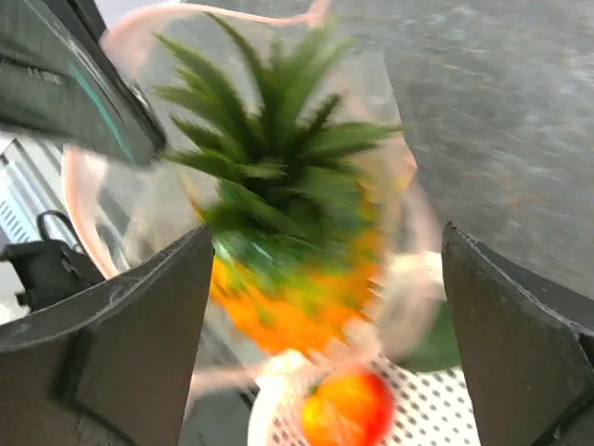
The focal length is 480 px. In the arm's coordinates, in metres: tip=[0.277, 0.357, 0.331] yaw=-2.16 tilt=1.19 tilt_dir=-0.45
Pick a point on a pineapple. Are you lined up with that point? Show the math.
Pineapple: pixel (290, 216)
Where the gripper would land if it went straight down: (443, 291)
Gap right in the image ≈ -0.029 m
Gap up in the image ≈ 0.016 m
Image right, in the arm's axes = (cos(yaw), sin(yaw)) = (cos(-2.16), sin(-2.16)) = (-0.556, -0.831)
Image up, in the arm's axes = (-sin(yaw), cos(yaw)) = (0.831, -0.556)
Move = gap right × image right + gap up × image up = -0.029 × (-0.556, -0.831) + 0.016 × (0.831, -0.556) = (0.029, 0.015) m
New position = tip + move = (0.277, 0.357) + (0.029, 0.015) = (0.306, 0.372) m
Length of the move = √(0.029² + 0.015²) = 0.033 m
Lined up (within 0.02 m)? 0.033 ≥ 0.02, so no
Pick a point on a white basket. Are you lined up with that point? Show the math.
White basket: pixel (434, 429)
Where the gripper would land if it went straight down: (443, 291)
Gap right in the image ≈ -0.016 m
Gap up in the image ≈ -0.115 m
Image right, in the arm's axes = (cos(yaw), sin(yaw)) = (cos(-2.16), sin(-2.16)) = (-0.556, -0.831)
Image up, in the arm's axes = (-sin(yaw), cos(yaw)) = (0.831, -0.556)
Move = gap right × image right + gap up × image up = -0.016 × (-0.556, -0.831) + (-0.115) × (0.831, -0.556) = (-0.087, 0.077) m
New position = tip + move = (0.277, 0.357) + (-0.087, 0.077) = (0.190, 0.434) m
Length of the move = √((-0.087)² + 0.077²) = 0.116 m
Lined up (within 0.02 m)? 0.116 ≥ 0.02, so no
